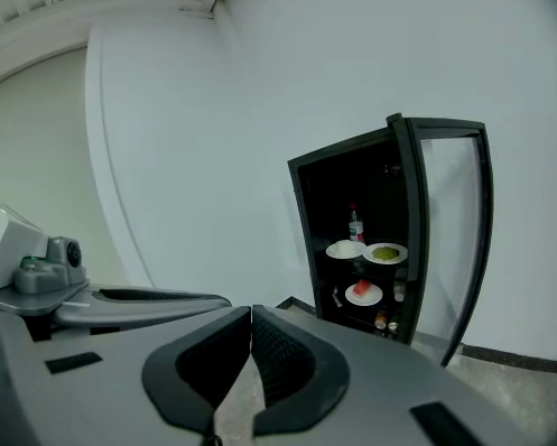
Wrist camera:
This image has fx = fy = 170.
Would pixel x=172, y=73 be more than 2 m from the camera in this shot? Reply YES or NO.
NO
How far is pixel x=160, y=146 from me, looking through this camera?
Approx. 0.75 m
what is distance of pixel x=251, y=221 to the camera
Approx. 1.11 m
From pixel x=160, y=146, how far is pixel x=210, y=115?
Approx. 0.37 m
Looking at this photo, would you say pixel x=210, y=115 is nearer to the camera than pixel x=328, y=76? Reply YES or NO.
NO
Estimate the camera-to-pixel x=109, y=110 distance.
Approx. 0.55 m
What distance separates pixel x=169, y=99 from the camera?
Approx. 0.75 m
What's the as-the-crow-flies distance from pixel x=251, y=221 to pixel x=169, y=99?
Approx. 0.94 m
